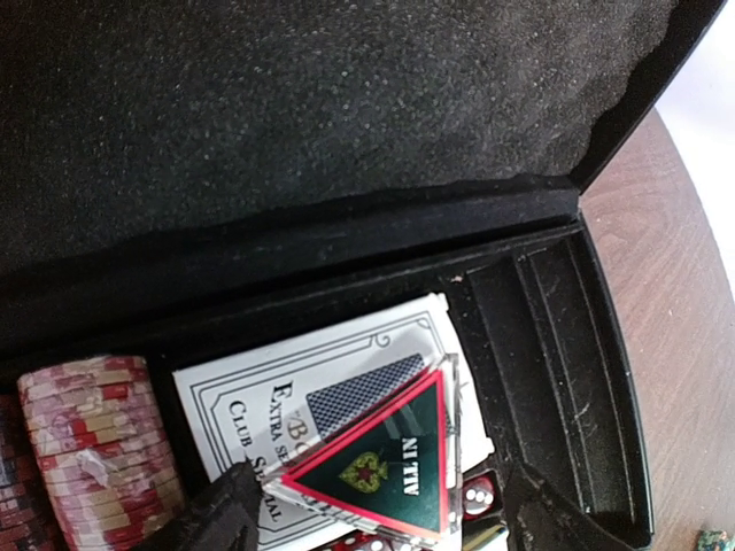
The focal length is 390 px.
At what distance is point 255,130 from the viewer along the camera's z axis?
80mm

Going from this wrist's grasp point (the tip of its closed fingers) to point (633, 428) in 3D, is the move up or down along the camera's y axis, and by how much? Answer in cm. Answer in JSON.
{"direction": "down", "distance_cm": 2.3}

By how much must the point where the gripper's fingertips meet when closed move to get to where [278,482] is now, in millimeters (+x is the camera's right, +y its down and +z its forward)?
(-29, 2, 4)

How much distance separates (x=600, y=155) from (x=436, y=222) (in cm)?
9.8

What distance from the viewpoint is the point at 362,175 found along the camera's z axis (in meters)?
0.111

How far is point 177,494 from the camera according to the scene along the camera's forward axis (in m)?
0.081

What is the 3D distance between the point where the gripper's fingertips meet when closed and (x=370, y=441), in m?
0.016

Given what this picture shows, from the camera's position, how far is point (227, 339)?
10.4 cm

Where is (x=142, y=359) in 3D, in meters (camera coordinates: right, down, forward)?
(-0.063, 0.020, 0.090)

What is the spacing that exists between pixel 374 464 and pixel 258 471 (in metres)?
0.034

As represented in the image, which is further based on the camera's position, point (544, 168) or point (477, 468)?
point (544, 168)

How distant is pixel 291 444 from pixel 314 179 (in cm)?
7.5

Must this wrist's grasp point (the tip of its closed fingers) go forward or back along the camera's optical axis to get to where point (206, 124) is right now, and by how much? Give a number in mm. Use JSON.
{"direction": "back", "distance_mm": 21}

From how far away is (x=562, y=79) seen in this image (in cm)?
11.1

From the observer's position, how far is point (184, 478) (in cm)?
9.0

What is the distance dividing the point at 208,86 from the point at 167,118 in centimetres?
1.1

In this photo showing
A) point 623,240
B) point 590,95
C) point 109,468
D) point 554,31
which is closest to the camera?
point 109,468

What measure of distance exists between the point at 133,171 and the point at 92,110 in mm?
18

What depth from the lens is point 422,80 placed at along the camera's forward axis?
90 millimetres

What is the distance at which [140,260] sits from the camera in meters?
0.085

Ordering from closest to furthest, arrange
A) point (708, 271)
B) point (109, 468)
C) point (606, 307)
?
1. point (109, 468)
2. point (606, 307)
3. point (708, 271)

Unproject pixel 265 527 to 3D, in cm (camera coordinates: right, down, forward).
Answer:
(-3.2, 6.9, 9.3)

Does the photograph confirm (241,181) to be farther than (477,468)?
No

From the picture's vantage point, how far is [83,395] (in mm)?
70

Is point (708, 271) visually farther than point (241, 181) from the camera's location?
Yes

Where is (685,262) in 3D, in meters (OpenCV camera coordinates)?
(0.310, -0.025, 0.304)

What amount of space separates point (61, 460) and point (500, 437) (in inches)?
6.39
